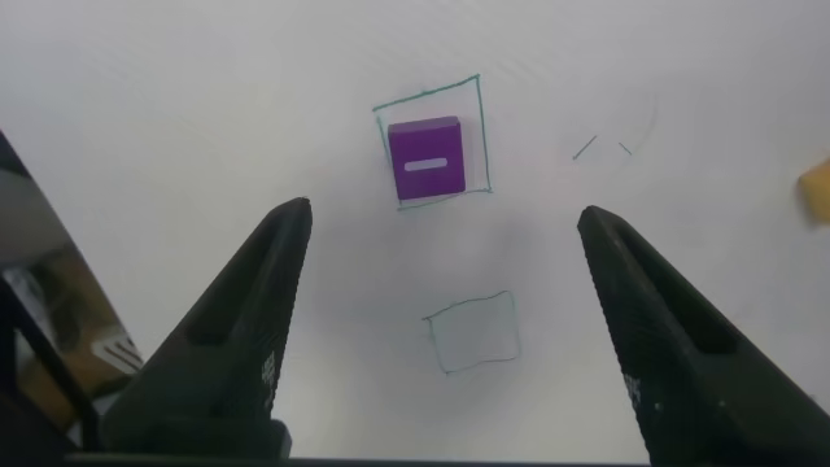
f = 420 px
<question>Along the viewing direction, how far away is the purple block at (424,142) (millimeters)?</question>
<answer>About 171 mm</answer>
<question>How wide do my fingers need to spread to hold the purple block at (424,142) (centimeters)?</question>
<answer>About 3 cm</answer>
